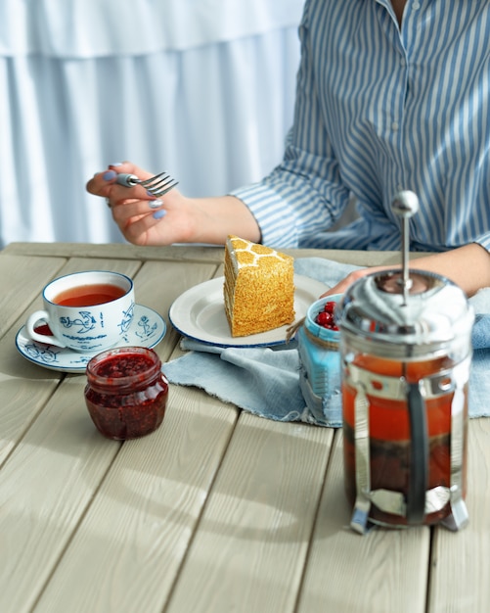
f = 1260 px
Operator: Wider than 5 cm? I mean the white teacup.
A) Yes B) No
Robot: A
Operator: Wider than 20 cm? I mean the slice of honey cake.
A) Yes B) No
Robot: B
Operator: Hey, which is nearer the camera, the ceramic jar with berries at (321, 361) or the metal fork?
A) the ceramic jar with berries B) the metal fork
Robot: A
